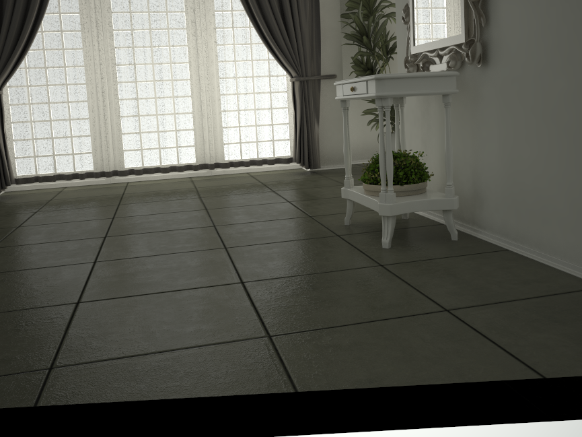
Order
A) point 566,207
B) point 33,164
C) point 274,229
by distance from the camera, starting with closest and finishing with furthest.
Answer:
point 566,207 < point 274,229 < point 33,164

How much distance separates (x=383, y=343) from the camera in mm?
1721

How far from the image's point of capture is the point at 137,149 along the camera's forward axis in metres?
5.62

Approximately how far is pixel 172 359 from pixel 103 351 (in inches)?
9.3

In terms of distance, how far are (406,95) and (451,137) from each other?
1.07 feet

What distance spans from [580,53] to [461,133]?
3.07ft

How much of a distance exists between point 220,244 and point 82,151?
9.88ft

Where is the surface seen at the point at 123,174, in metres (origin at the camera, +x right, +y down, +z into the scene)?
(-1.58, -0.41, 5.64)

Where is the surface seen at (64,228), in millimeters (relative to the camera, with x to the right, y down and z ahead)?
(-1400, 60, 3742)

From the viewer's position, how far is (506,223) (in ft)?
8.78

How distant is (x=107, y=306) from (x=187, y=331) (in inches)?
17.5

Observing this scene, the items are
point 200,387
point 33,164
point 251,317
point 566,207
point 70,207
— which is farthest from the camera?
point 33,164

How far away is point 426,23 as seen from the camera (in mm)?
3069

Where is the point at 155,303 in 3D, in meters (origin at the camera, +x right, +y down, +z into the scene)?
(-0.49, 0.30, 2.20)

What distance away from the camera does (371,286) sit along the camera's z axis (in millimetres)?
2239

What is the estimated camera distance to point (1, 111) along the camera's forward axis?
17.3 ft

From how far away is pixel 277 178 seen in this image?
5.61m

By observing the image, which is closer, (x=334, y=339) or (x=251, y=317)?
(x=334, y=339)

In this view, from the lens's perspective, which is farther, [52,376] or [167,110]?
[167,110]

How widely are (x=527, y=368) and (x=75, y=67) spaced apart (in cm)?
496

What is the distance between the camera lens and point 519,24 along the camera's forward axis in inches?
94.3

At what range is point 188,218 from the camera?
384 cm

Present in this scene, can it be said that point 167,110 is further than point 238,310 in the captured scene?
Yes
